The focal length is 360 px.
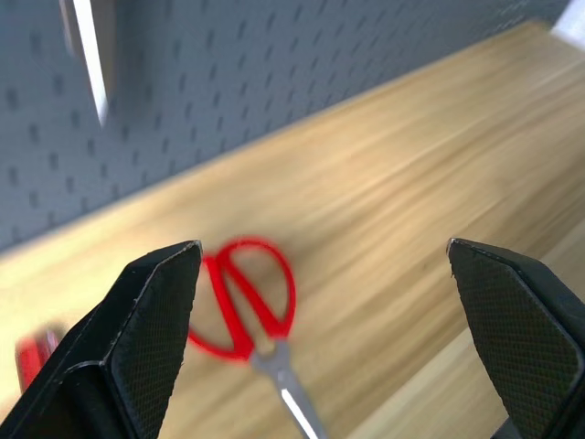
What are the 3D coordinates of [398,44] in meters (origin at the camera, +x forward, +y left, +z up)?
(0.386, -0.116, 0.191)

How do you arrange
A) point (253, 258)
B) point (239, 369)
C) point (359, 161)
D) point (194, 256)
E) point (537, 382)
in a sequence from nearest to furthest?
point (537, 382)
point (194, 256)
point (239, 369)
point (253, 258)
point (359, 161)

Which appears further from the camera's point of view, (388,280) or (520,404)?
(388,280)

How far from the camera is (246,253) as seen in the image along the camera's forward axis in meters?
0.286

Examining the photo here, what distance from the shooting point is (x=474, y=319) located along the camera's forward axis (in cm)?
9.1

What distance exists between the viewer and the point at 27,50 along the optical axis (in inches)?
7.30

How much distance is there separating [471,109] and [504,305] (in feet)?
1.307

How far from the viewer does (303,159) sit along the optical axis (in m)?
0.349

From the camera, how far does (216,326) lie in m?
0.252

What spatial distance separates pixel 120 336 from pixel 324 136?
1.085ft

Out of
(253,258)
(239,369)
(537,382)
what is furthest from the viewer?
(253,258)

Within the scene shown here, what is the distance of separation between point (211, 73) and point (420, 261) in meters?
0.222

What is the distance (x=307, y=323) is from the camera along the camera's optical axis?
0.263 metres

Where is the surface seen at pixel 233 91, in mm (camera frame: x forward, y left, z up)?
(294, 47, 106)

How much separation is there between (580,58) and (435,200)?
372 millimetres

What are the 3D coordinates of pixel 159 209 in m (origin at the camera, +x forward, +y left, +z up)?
(0.306, 0.112, 0.009)

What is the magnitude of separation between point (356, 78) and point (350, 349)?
276 mm

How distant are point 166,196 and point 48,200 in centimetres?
8.7

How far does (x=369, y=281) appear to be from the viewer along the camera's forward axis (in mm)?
285

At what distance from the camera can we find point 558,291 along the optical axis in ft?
0.226

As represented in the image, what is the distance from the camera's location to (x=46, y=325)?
243 millimetres

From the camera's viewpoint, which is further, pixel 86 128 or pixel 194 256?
pixel 86 128

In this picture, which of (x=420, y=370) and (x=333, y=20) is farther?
(x=333, y=20)
